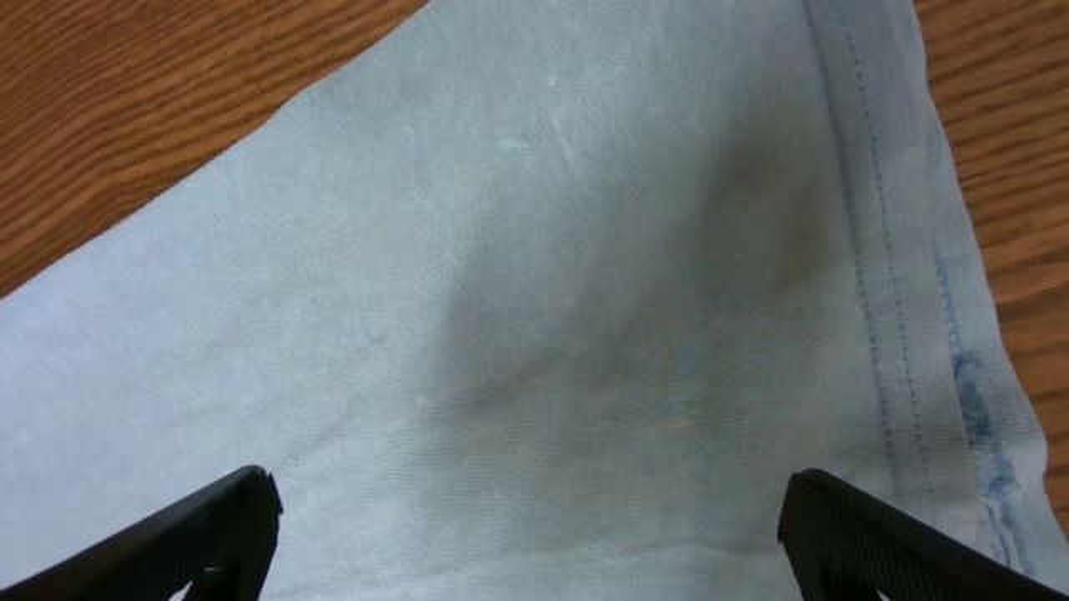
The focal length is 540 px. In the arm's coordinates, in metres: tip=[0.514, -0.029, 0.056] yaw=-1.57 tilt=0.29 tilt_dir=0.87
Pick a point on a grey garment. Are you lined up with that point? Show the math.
Grey garment: pixel (562, 289)
Going straight down, the gripper lands at: (577, 375)
Gap right in the picture: about -0.005 m
Gap up in the picture: about 0.024 m
Picture right, in the arm's axes = (cos(yaw), sin(yaw)) = (cos(-1.57), sin(-1.57)) = (0.001, -1.000)
Picture up, in the arm's axes = (-sin(yaw), cos(yaw)) = (1.000, 0.001)
Move = gap right * picture right + gap up * picture up = -0.005 * (0.001, -1.000) + 0.024 * (1.000, 0.001) = (0.024, 0.005) m
New position = tip + move = (0.514, -0.029) + (0.024, 0.005) = (0.538, -0.024) m
Distance to move = sqrt(0.024^2 + 0.005^2) = 0.025 m
Lined up (within 0.02 m)? 0.025 >= 0.02, so no
